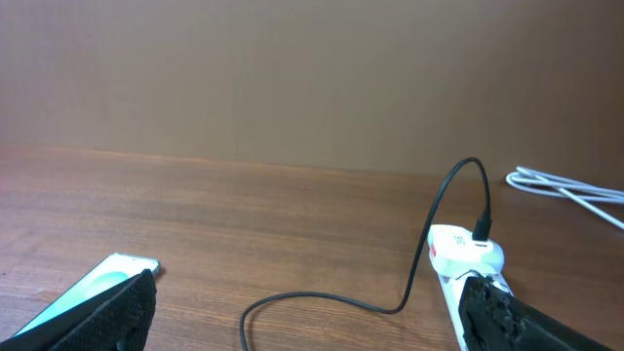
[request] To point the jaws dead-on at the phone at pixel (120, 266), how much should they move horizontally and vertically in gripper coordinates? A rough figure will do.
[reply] 8 in left / 7 in down
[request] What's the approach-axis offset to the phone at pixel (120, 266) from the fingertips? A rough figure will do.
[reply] approx. 8 in
